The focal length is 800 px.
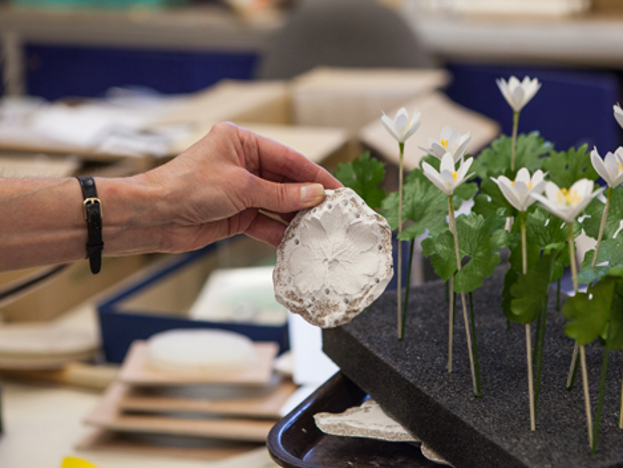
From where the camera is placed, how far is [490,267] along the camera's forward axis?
63cm

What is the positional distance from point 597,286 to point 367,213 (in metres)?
0.24

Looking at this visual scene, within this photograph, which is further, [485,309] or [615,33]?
[615,33]

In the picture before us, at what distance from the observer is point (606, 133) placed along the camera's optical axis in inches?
74.3

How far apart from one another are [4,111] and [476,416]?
1.75 meters

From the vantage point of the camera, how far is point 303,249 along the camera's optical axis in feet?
2.40

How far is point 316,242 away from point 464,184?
16cm

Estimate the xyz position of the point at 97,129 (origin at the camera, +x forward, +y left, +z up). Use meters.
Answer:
(1.73, 0.45, 0.22)

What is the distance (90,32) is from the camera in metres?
3.42

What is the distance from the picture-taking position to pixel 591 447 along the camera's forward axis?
1.81 feet

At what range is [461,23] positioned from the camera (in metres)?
2.91

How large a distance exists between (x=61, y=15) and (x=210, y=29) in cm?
67

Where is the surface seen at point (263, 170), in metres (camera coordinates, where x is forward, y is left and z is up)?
(0.82, 0.05, 0.06)

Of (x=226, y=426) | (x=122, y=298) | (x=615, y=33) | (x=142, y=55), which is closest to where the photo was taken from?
(x=226, y=426)

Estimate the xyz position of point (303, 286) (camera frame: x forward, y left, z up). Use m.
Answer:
(0.72, 0.01, -0.05)

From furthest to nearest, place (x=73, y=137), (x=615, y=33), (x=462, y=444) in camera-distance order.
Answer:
(x=615, y=33)
(x=73, y=137)
(x=462, y=444)

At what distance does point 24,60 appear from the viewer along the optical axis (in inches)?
137

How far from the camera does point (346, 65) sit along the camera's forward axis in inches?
94.9

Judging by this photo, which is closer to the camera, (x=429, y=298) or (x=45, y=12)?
(x=429, y=298)

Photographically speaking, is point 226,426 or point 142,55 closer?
point 226,426

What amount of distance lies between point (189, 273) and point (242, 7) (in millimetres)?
2097

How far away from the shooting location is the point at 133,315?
45.6 inches

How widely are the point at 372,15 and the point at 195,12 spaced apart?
137 centimetres
